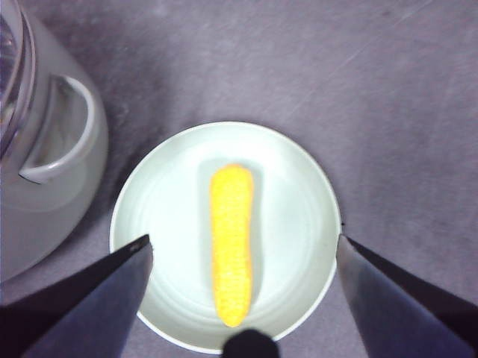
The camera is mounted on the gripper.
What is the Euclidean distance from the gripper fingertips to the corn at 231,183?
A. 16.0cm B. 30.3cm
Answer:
A. 16.0cm
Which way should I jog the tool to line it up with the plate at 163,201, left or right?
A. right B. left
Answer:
B. left
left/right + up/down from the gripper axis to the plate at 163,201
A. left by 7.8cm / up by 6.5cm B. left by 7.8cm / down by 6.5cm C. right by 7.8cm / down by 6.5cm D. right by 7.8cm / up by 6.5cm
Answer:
B. left by 7.8cm / down by 6.5cm
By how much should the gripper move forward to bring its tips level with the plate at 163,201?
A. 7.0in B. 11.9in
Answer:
A. 7.0in
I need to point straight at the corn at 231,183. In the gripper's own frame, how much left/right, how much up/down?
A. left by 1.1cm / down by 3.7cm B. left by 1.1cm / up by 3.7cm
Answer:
A. left by 1.1cm / down by 3.7cm
